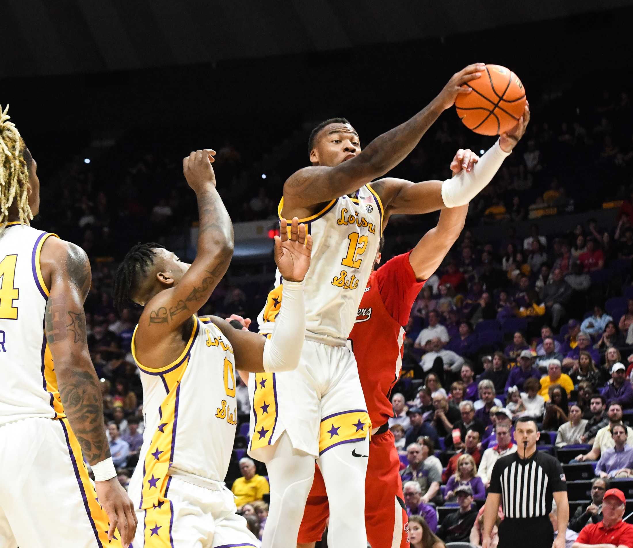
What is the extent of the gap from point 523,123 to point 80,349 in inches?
94.8

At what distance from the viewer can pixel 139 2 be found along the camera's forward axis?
17.2m

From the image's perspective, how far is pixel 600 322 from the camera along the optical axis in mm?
12484

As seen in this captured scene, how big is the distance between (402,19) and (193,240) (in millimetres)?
6791

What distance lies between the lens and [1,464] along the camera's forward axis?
2.91 meters

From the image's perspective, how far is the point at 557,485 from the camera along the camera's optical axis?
26.1 ft

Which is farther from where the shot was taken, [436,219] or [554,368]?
[436,219]

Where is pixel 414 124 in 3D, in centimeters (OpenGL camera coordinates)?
(48, 73, -413)

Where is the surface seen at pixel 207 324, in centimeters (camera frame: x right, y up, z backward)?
(-50, -23, -385)

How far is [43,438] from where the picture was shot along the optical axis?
9.80ft

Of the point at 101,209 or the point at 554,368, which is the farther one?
the point at 101,209

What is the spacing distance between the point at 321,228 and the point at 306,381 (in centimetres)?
81

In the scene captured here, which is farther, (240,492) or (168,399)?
(240,492)

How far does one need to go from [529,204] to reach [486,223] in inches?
36.6

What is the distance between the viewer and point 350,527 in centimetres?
399

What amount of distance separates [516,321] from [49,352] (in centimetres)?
1137

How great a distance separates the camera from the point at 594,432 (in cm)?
989

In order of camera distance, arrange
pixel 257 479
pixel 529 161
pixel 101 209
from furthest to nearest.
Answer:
1. pixel 101 209
2. pixel 529 161
3. pixel 257 479

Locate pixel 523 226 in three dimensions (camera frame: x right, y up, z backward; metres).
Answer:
(3.98, 0.91, -16.23)

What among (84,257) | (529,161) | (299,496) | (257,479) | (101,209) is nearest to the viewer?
(84,257)

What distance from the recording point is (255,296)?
58.7 ft

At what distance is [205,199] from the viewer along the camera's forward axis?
13.2ft

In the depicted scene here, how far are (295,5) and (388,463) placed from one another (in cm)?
1408
